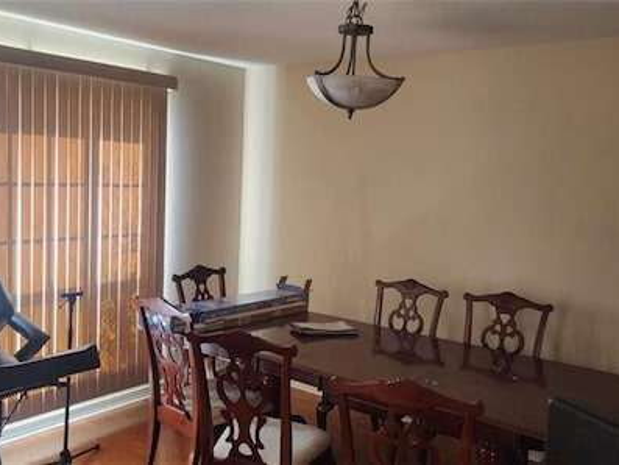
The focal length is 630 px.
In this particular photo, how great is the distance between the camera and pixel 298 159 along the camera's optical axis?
4.27m

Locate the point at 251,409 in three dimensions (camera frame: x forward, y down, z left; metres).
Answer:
(2.32, 0.65, 0.21)

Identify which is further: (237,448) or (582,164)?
(582,164)

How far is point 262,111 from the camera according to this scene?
175 inches

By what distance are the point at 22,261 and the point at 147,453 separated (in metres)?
1.18

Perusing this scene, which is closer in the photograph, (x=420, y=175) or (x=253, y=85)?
(x=420, y=175)

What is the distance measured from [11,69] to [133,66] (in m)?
0.78

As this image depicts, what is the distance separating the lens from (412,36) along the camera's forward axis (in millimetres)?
3185

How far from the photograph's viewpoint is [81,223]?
3485 millimetres

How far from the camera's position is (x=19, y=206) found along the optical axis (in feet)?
10.4

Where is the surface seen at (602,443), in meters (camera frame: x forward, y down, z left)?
(1.17, 0.39, -0.53)

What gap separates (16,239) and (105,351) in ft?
2.87

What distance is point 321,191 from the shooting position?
4.16m

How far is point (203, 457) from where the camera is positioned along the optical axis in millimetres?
2427

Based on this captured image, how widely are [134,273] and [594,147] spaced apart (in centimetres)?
262

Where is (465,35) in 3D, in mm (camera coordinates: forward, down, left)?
(3111, -960, -758)

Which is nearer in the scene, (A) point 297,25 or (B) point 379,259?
(A) point 297,25

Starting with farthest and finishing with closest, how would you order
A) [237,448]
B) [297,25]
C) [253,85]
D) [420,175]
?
[253,85]
[420,175]
[297,25]
[237,448]

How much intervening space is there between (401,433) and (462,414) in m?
0.23

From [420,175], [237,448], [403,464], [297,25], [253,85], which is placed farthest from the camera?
[253,85]

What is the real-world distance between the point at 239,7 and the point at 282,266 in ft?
6.87

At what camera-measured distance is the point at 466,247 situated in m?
3.57

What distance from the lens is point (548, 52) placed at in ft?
10.7
